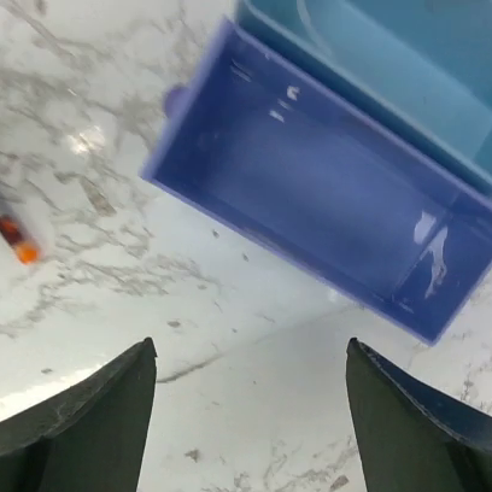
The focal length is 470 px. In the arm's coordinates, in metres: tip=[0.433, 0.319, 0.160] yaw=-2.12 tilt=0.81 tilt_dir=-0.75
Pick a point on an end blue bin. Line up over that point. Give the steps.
End blue bin: pixel (267, 151)
Where the gripper would land: (205, 307)
Gap right in the picture ≈ 0.037 m
Gap up in the picture ≈ 0.092 m
Picture right, in the arm's axes = (cos(yaw), sin(yaw)) = (cos(-2.12), sin(-2.12)) = (-0.522, -0.853)
Picture up, in the arm's axes = (-sin(yaw), cos(yaw)) = (0.853, -0.522)
Move = gap right × picture right + gap up × picture up = 0.037 × (-0.522, -0.853) + 0.092 × (0.853, -0.522) = (0.059, -0.080) m
Target = tip + move = (0.433, 0.319) + (0.059, -0.080) = (0.492, 0.239) m
Length of the move = √(0.059² + (-0.080)²) = 0.099 m
Lined up to begin with (within 0.02 m)? 0.099 ≥ 0.02, so no
